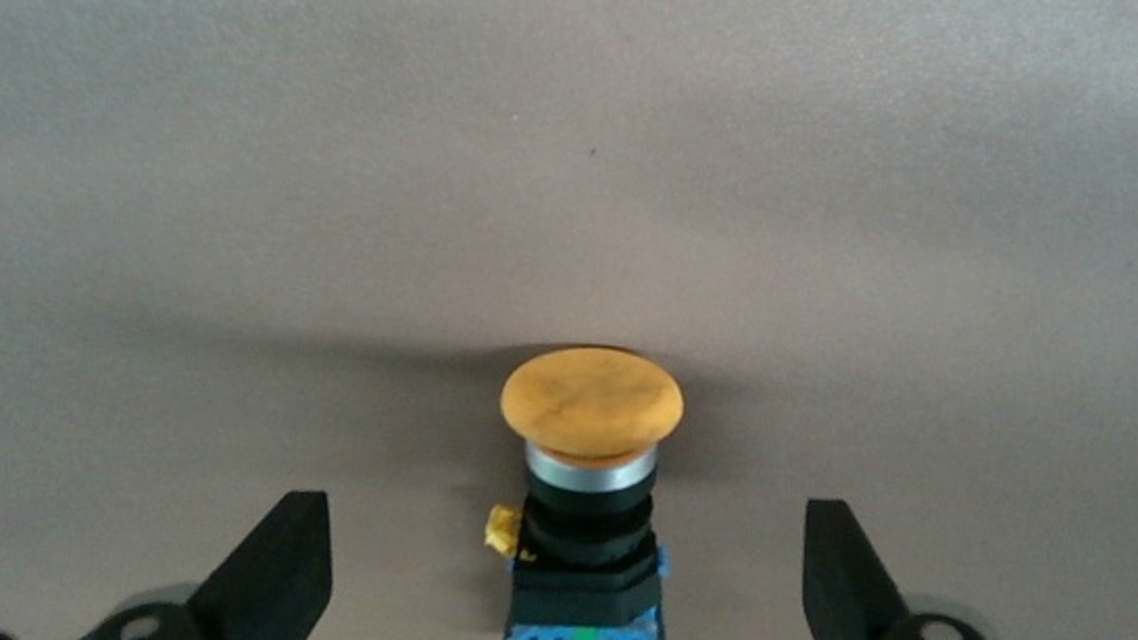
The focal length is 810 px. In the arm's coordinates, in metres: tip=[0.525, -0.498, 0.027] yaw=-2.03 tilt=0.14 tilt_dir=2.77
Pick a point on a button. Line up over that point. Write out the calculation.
Button: pixel (586, 543)
Where the gripper would land: (570, 519)
Error right in the picture ≈ 0.004 m
Error up in the picture ≈ -0.006 m
Picture right, in the arm's axes = (cos(yaw), sin(yaw)) = (cos(-2.03), sin(-2.03)) = (-0.443, -0.896)
Picture up, in the arm's axes = (-sin(yaw), cos(yaw)) = (0.896, -0.443)
Move = error right * picture right + error up * picture up = 0.004 * (-0.443, -0.896) + (-0.006) * (0.896, -0.443) = (-0.007, -0.001) m
Target = tip + move = (0.525, -0.498) + (-0.007, -0.001) = (0.518, -0.499) m
Distance to move = sqrt((-0.007)^2 + (-0.001)^2) = 0.007 m
Lined up already (within 0.02 m)? 0.007 < 0.02, so yes
